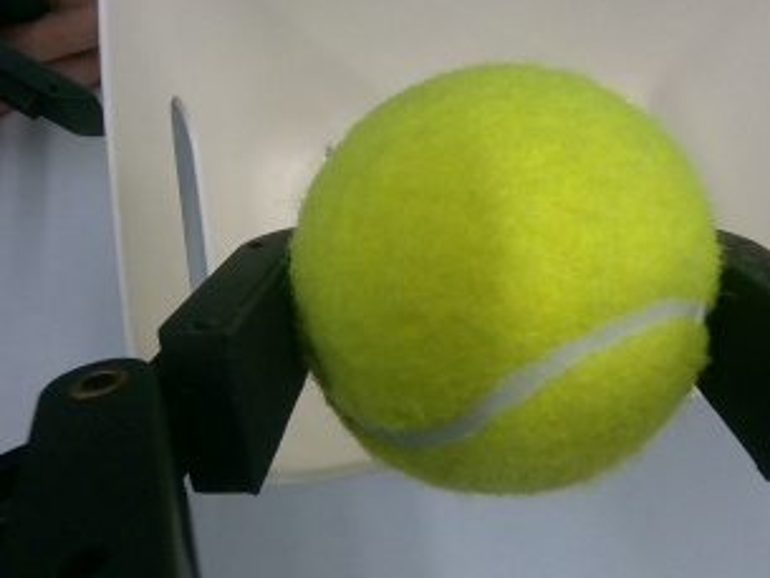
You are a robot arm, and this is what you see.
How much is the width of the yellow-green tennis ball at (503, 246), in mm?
Approx. 63 mm
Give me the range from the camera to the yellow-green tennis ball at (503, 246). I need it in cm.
Approx. 6.8 cm
